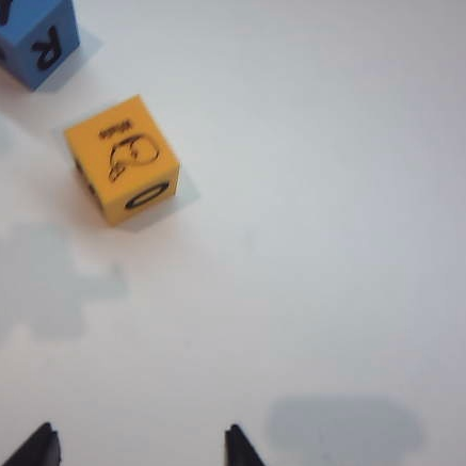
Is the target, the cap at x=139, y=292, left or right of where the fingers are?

This photo doesn't show any cap.

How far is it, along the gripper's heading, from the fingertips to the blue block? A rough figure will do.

Roughly 0.25 meters.

